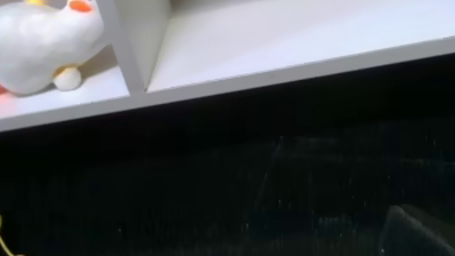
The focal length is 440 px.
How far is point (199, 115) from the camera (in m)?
0.438
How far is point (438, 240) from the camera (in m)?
0.081
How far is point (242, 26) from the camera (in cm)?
38.2
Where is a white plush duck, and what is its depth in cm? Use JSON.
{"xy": [40, 40], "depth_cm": 34.0}
